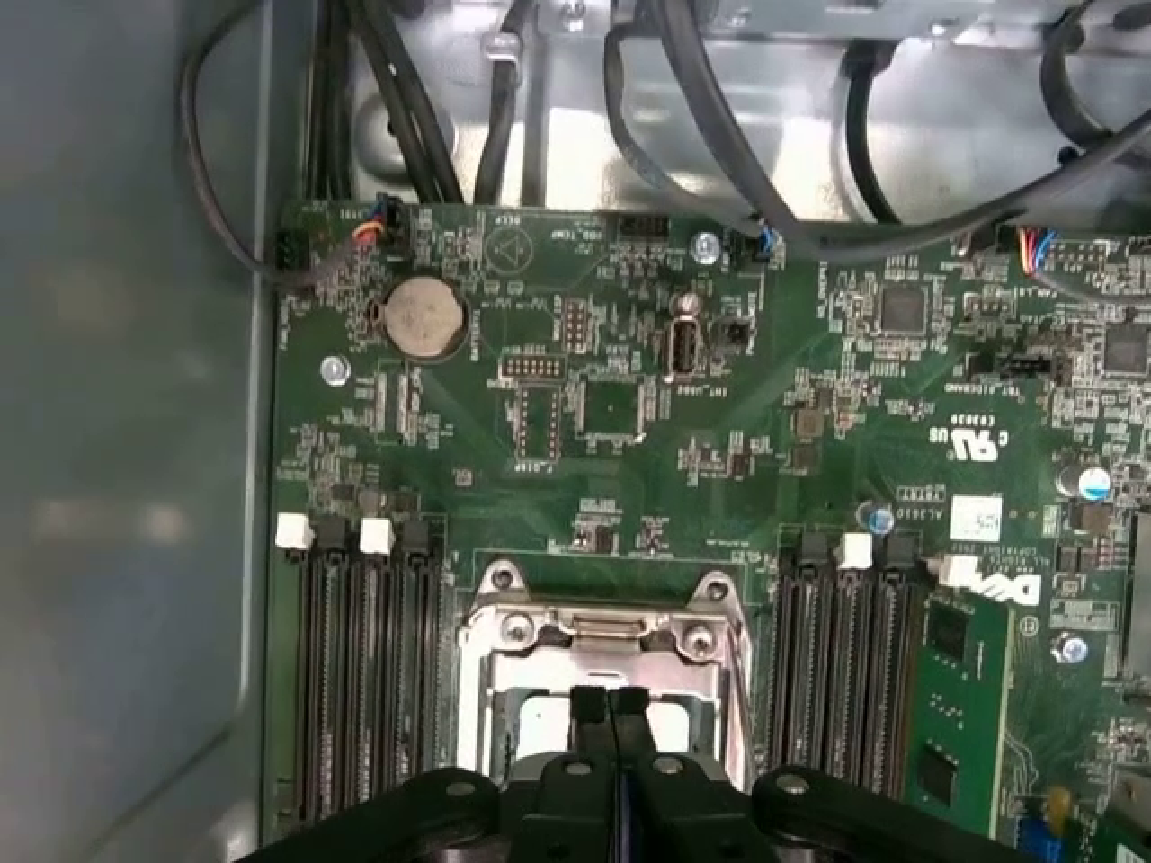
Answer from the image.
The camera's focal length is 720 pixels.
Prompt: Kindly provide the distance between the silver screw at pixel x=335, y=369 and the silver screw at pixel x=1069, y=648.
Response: 203 millimeters

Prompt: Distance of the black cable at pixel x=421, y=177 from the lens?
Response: 193 millimeters

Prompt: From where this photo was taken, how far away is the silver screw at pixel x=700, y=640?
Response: 180 millimeters

